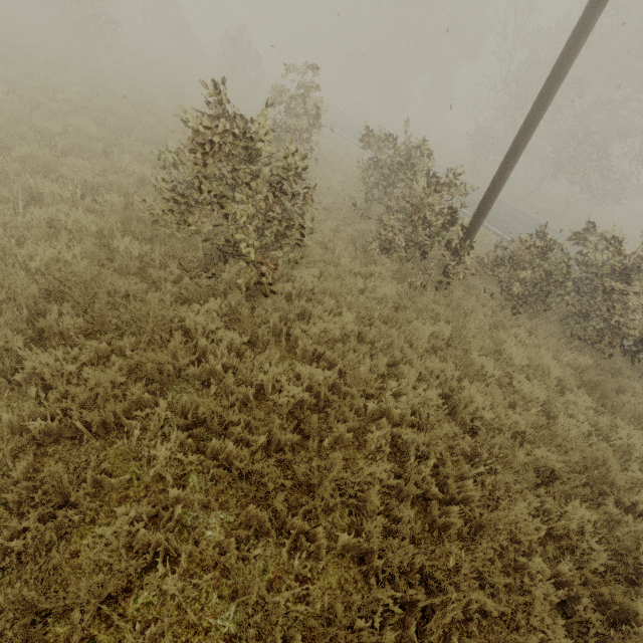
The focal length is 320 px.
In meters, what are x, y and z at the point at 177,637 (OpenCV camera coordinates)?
(-1.16, 2.55, 2.60)

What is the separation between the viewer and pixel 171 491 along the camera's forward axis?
3.14 metres

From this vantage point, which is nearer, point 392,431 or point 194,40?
point 392,431

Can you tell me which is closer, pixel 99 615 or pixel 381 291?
pixel 99 615

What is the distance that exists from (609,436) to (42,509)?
8.20m

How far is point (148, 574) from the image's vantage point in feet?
9.26

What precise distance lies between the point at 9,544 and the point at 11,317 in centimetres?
259

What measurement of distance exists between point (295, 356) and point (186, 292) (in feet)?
6.67

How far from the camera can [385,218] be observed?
7.25m

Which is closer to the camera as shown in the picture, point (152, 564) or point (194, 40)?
point (152, 564)

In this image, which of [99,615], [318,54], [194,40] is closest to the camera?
[99,615]

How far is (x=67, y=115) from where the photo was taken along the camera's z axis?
9.28 m

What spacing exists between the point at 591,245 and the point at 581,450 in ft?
15.8

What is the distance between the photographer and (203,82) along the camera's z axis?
431 cm

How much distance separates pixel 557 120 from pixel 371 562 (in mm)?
26889

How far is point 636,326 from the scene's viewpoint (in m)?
6.89

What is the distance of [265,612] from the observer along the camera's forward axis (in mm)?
2744

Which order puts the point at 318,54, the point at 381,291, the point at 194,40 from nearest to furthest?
the point at 381,291 < the point at 194,40 < the point at 318,54

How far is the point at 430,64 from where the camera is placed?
32.2 metres

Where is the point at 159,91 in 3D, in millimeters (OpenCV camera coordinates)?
(-6841, -9679, 13555)

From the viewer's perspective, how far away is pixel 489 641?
10.5ft

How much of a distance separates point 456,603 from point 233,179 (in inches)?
225
